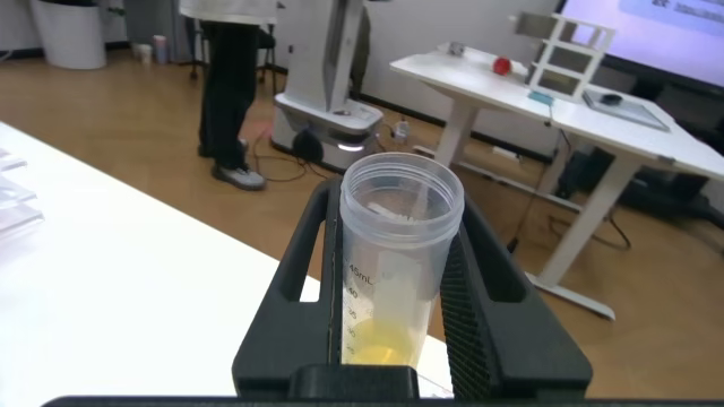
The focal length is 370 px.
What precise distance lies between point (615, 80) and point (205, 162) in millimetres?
2656

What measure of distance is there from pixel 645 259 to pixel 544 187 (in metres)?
0.667

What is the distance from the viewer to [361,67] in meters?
2.854

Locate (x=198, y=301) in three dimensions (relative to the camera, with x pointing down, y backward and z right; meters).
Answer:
(0.089, -0.347, -0.152)

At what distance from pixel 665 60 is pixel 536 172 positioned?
0.965m

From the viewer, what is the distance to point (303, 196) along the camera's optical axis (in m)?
1.815

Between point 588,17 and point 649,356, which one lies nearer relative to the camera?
point 649,356

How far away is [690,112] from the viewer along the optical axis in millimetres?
2283

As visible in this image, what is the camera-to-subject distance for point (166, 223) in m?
0.423

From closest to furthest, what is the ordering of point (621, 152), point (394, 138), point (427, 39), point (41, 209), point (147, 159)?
1. point (41, 209)
2. point (621, 152)
3. point (147, 159)
4. point (394, 138)
5. point (427, 39)

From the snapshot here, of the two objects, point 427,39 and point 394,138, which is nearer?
point 394,138

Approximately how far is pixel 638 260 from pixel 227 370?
2313 millimetres

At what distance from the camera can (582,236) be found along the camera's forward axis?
140.8 centimetres

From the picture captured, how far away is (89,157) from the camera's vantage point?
5.698ft

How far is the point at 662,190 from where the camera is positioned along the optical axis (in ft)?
7.992

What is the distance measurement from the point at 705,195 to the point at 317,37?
9.500 ft

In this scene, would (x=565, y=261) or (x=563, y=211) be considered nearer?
(x=565, y=261)

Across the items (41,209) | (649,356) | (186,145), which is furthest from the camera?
(186,145)

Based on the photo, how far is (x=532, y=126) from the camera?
2942 millimetres

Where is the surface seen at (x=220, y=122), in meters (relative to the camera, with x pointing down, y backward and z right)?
(-0.361, -1.564, -0.594)

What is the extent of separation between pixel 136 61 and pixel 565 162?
3.271 metres

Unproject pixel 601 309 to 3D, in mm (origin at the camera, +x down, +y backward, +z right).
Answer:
(426, -1519, 1010)

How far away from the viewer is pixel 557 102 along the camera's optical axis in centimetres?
146.1
